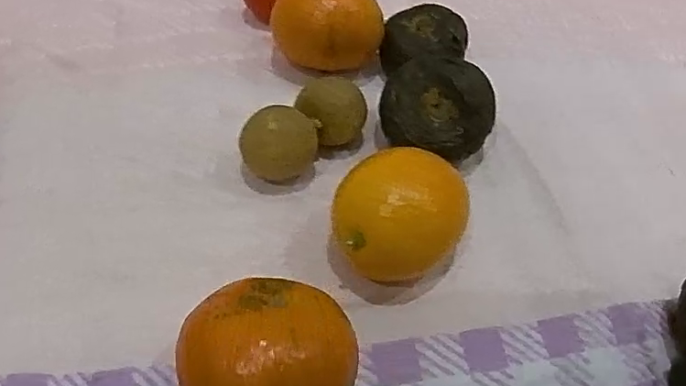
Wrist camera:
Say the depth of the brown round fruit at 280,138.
16.6 centimeters
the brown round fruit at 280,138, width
2.4 centimeters
